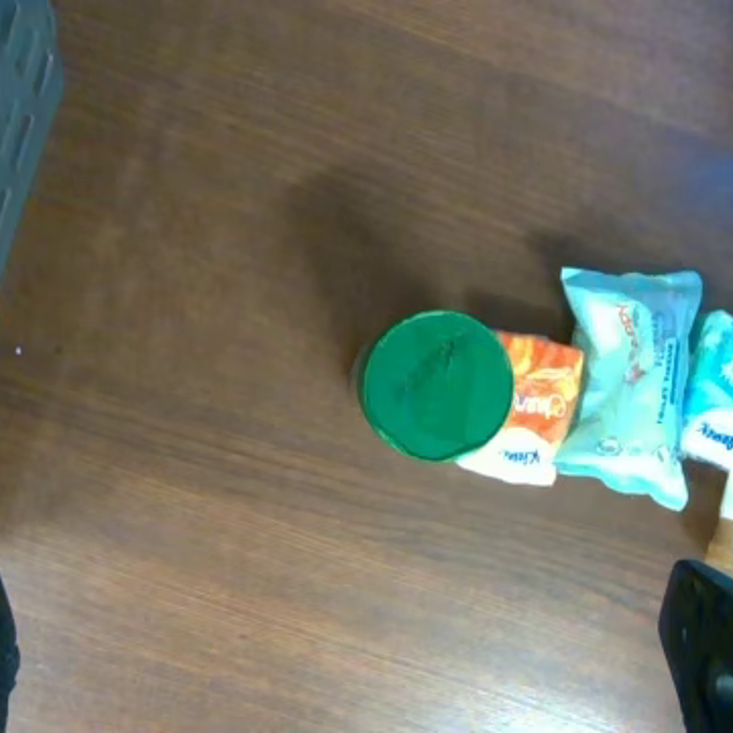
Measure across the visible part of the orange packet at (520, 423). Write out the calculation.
Real span ≈ 7.6 cm
Endpoints: (504, 479), (547, 338)
Span in pixels = √((547 - 504)² + (479 - 338)²) = 147 px
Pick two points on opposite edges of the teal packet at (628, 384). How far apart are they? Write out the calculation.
Real span ≈ 11.6 cm
Endpoints: (625, 492), (632, 274)
Span in pixels = √((632 - 625)² + (492 - 274)²) = 218 px
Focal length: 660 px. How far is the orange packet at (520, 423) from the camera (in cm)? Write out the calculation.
Depth = focal length · real span / span in pixels = 660 · 7.6 / 147 = 34.1 cm
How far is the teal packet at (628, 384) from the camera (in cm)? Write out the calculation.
Depth = focal length · real span / span in pixels = 660 · 11.6 / 218 = 35.1 cm
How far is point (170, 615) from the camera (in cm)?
36.8
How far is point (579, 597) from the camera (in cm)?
37.5
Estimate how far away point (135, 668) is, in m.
0.368
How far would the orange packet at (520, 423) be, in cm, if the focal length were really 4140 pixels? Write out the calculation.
Depth = focal length · real span / span in pixels = 4140 · 7.6 / 147 = 214.0 cm
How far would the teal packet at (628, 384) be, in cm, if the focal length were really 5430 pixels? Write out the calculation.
Depth = focal length · real span / span in pixels = 5430 · 11.6 / 218 = 288.9 cm
